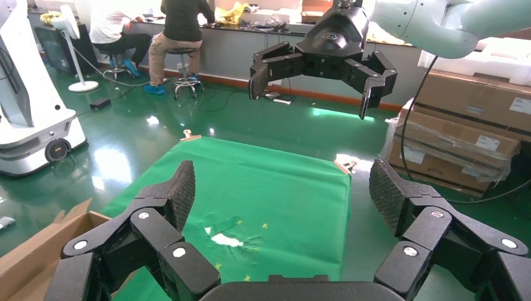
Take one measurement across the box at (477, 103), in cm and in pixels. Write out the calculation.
True size ≈ 27.6 cm
Edges: (472, 127), (483, 78)
Size in the image = √((483 − 472)² + (127 − 78)²) = 50 px
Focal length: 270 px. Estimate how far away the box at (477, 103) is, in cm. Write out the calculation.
Depth = focal length × true size ÷ size in the image = 270 × 27.6 ÷ 50 = 149.0 cm
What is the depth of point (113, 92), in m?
3.359
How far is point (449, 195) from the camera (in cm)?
178.5
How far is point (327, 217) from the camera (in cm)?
67.2
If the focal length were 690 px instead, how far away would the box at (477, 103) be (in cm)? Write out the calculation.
Depth = focal length × true size ÷ size in the image = 690 × 27.6 ÷ 50 = 380.9 cm
